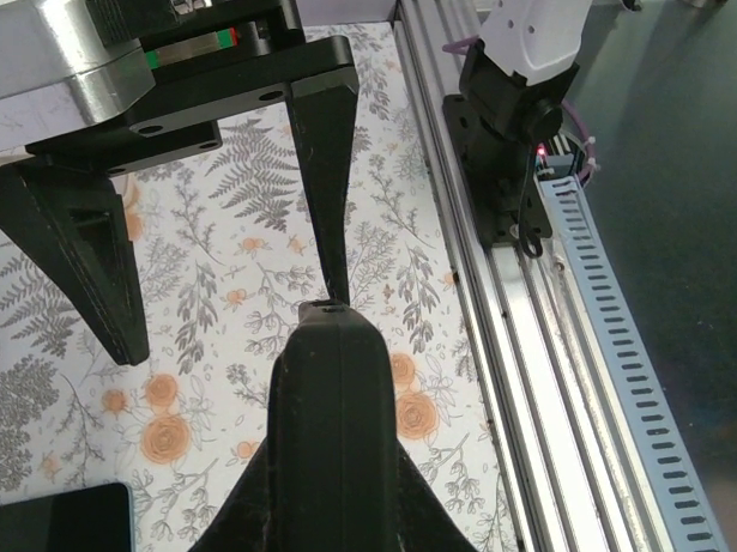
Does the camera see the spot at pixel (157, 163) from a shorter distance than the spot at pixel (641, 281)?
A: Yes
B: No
A
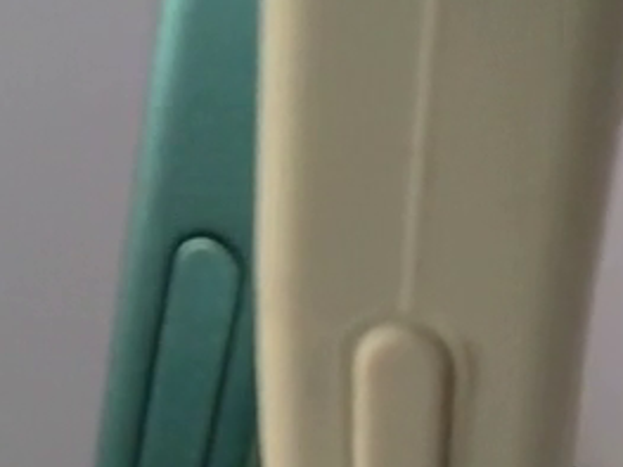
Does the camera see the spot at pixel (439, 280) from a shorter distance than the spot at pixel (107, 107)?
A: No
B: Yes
B
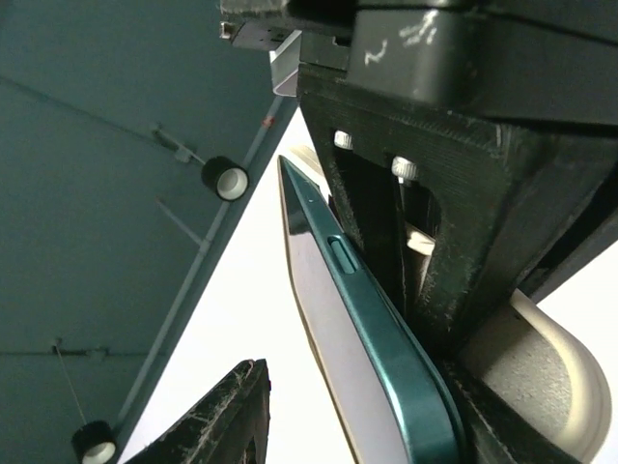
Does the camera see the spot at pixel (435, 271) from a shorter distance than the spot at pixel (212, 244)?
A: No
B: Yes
B
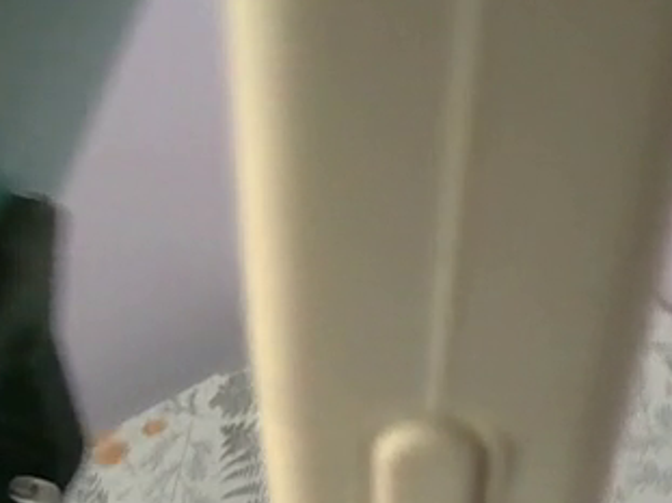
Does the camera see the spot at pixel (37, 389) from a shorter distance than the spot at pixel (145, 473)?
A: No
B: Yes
B
